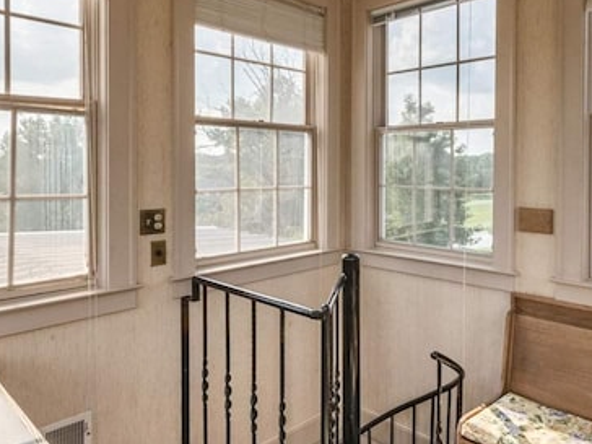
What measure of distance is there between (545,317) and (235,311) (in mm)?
1553

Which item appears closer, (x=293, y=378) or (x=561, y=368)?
(x=561, y=368)

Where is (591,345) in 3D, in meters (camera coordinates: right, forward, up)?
(1.30, 2.02, -0.55)

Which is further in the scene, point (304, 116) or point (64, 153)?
point (304, 116)

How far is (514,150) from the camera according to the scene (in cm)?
227

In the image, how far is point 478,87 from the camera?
8.09ft

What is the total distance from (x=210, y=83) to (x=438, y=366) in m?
1.86

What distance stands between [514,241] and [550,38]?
0.99 metres

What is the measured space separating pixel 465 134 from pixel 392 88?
59 centimetres

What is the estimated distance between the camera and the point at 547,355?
2.16 metres

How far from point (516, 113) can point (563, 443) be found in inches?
57.4

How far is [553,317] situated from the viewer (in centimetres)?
219

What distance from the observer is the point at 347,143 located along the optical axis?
3055 millimetres

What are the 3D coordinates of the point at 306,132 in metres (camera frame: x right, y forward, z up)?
(0.08, 2.95, 0.54)

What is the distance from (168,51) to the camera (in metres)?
2.31

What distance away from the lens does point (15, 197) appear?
6.79 feet

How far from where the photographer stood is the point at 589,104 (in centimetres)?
205

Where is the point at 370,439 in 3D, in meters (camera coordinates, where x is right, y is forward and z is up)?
(0.42, 2.74, -1.20)

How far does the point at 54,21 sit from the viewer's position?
2094 mm

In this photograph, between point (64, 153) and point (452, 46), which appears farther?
point (452, 46)

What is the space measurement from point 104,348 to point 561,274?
2050mm
